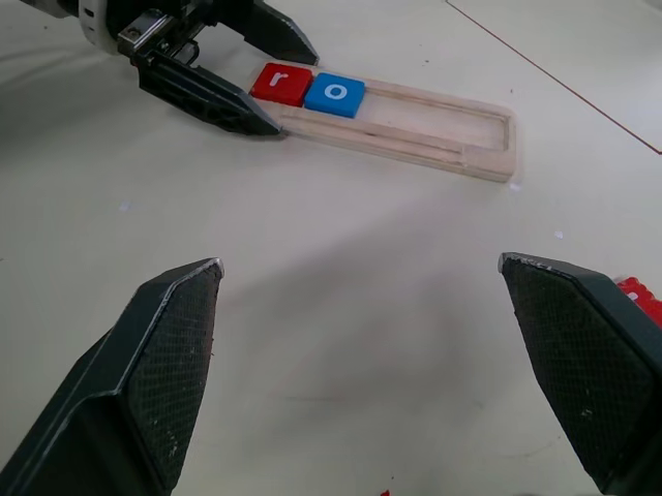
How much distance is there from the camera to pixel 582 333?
70 mm

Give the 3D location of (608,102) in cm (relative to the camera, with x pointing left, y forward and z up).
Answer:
(-18.7, 26.6, 9.6)

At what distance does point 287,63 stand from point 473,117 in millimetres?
130

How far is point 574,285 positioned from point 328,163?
171 mm

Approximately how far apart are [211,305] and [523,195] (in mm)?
186

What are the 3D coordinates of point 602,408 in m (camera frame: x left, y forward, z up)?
(-0.045, 0.066, -0.026)

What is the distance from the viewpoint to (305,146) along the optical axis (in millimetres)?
236

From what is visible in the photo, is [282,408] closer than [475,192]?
Yes

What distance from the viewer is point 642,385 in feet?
0.191

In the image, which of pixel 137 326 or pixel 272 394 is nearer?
pixel 137 326

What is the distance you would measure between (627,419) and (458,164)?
0.613 feet

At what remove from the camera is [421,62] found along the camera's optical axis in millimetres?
283

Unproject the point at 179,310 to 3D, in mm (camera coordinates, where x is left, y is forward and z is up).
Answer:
(27, 75, -12)

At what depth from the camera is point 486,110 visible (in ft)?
0.838

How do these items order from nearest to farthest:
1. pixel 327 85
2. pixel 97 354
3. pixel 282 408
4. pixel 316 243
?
pixel 97 354 → pixel 282 408 → pixel 316 243 → pixel 327 85

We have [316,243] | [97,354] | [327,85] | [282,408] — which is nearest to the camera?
[97,354]

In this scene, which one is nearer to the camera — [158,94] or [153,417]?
[153,417]

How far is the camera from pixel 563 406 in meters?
0.076

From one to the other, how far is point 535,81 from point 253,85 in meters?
0.190

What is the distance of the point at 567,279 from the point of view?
0.076 metres

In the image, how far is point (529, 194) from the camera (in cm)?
22.0

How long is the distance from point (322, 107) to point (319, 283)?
0.395ft

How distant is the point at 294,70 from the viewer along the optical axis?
0.265 metres
